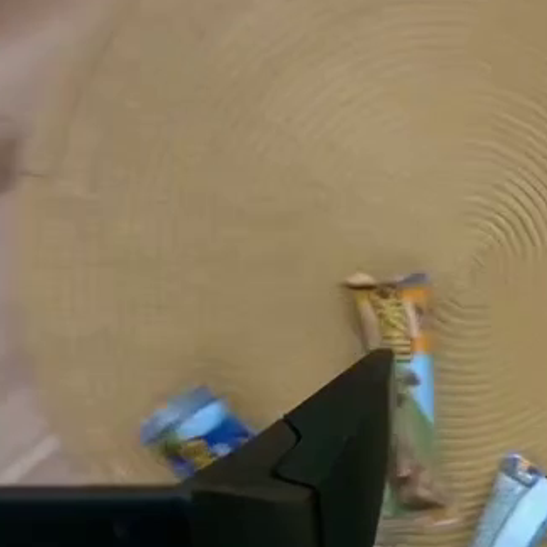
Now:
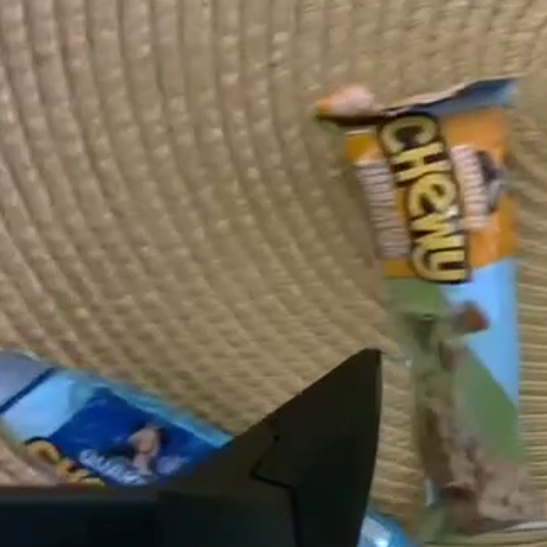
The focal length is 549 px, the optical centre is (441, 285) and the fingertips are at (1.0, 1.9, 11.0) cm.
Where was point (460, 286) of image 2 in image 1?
[407, 363]
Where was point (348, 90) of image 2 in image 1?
[357, 273]
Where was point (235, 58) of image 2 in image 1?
[308, 257]
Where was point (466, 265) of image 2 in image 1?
[410, 353]
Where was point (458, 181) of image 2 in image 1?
[407, 315]
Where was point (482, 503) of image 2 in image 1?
[417, 487]
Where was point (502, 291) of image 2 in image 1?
[426, 368]
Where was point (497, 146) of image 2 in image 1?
[423, 300]
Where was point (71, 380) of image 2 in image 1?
[222, 404]
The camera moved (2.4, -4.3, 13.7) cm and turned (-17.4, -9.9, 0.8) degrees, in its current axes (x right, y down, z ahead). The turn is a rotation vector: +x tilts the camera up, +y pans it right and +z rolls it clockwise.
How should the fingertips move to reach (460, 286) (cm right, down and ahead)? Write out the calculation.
Same point in image 1: (407, 363)
Lens distortion: small
Without the rotation = (407, 363) rotated by (17.4, 9.9, -0.8) degrees = (503, 194)
Parallax in y = 194 − 286 = -92 px
Pixels from centre = 194 − 285 = -91 px
Depth = (focal length × move down − pixels from centre × move ahead) ÷ parallax = (549 × (-4.3) − (-91) × 13.7) ÷ (-92) = (-2360.7 − (-1246.7)) ÷ (-92) = -1114 ÷ (-92) = 12.1 cm
Right of the camera = (x − centre x) × depth ÷ focal length = (460 − 441) × 12.1 ÷ 549 = 0.4 cm
Down from the camera = (y − centre y) × depth ÷ focal length = (286 − 285) × 12.1 ÷ 549 = 0.0 cm
Offset = (right, down, depth) − fingertips = (0.4, 0.0, 12.1) − (1.0, 1.9, 11.0) = (-0.6, -1.9, 1.1) cm
Would the fingertips close on that exact spot? no
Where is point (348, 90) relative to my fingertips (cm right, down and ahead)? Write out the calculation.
Same point in image 1: (357, 273)
Lens distortion: small
Without the rotation = (357, 273) rotated by (17.4, 9.9, -0.8) degrees = (450, 101)
Parallax in x = 450 − 348 = 102 px
Pixels from centre = 450 − 441 = 9 px
Depth = (focal length × move right − pixels from centre × move ahead) ÷ parallax = (549 × 2.4 − 9 × 13.7) ÷ 102 = (1317.6 − 123.3) ÷ 102 = 1194.3 ÷ 102 = 11.7 cm
Right of the camera = (x − centre x) × depth ÷ focal length = (348 − 441) × 11.7 ÷ 549 = -2.0 cm
Down from the camera = (y − centre y) × depth ÷ focal length = (90 − 285) × 11.7 ÷ 549 = -4.2 cm
Offset = (right, down, depth) − fingertips = (-2.0, -4.2, 11.7) − (1.0, 1.9, 11.0) = (-3.0, -6.1, 0.7) cm
Would the fingertips close on that exact spot? no
